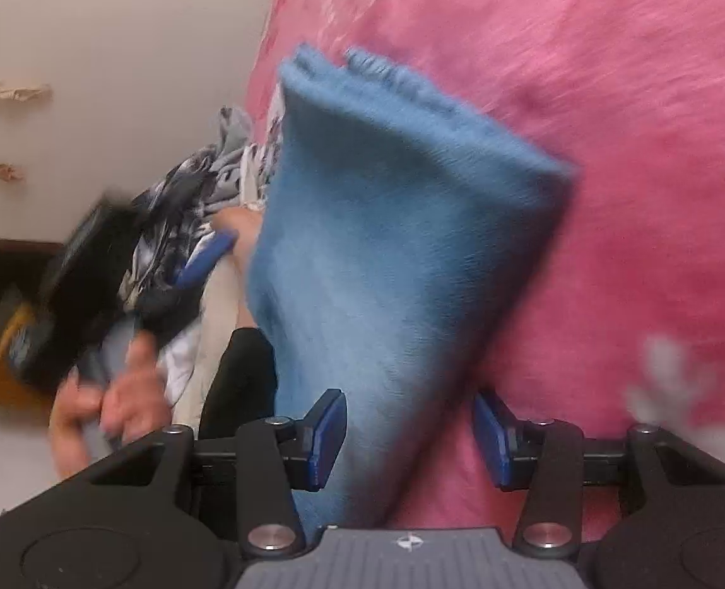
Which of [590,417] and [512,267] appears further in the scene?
[512,267]

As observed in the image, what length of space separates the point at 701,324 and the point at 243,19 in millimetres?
1939

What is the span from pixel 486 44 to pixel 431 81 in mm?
42

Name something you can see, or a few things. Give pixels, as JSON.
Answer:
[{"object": "folded blue towel", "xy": [395, 247]}]

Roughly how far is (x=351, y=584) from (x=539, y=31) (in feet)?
0.497

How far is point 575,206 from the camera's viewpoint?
0.114 meters

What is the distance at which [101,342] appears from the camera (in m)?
0.272

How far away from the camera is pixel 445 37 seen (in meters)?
0.182

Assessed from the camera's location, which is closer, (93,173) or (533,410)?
(533,410)

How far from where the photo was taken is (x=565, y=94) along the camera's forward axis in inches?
4.57

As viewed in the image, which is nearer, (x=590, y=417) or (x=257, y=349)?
(x=590, y=417)

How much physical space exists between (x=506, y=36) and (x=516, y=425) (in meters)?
0.128

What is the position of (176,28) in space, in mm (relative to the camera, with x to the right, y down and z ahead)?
(-764, -1042, 1551)

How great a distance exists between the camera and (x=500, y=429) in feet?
0.321

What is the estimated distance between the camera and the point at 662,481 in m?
0.061

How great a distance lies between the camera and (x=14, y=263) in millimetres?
2202

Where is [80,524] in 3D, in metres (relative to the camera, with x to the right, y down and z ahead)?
(-0.041, 0.033, 0.053)

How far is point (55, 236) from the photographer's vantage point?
214.0 cm
